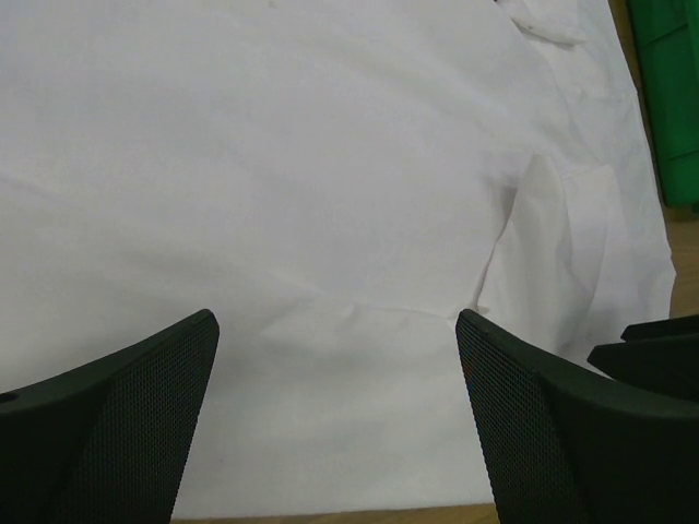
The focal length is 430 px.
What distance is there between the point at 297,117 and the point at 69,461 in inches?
8.02

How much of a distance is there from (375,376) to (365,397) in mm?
13

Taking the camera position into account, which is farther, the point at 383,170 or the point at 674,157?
the point at 674,157

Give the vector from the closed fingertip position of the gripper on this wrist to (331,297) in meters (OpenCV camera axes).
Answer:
(-0.005, -0.002, 0.087)

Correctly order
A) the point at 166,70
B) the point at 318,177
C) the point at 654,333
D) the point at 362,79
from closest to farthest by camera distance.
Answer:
the point at 166,70 < the point at 318,177 < the point at 362,79 < the point at 654,333

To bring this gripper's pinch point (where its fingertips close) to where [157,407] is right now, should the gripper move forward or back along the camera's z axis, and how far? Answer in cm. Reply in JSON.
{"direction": "back", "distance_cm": 4.4}

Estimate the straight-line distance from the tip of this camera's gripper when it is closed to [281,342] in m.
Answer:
0.079

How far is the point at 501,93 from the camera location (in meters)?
0.333

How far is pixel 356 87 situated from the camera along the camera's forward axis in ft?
0.859

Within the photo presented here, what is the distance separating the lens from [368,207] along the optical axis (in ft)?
0.839

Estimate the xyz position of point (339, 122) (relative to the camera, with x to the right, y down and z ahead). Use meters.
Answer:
(-0.008, -0.085, 0.252)

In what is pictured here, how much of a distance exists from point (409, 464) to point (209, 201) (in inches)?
7.24

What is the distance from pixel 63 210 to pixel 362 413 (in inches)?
6.88

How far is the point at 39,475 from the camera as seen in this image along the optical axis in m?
0.067

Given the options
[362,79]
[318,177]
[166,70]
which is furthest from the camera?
[362,79]

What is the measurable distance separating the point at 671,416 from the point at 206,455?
18.8 cm

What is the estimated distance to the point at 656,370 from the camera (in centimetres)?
23.8

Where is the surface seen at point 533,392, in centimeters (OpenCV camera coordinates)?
(3.7, 2.6, 8.7)

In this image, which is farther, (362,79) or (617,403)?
(362,79)

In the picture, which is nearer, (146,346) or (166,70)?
(146,346)

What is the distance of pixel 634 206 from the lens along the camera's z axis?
417 mm

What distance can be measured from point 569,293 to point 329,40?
0.252 metres

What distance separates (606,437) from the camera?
0.204ft

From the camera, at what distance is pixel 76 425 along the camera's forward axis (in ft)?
0.247

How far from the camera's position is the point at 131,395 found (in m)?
0.093

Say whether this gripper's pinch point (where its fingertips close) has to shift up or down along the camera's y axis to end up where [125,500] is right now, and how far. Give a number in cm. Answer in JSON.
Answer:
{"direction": "down", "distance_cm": 3.2}

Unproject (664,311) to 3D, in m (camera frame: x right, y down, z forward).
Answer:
(0.313, 0.045, 0.424)
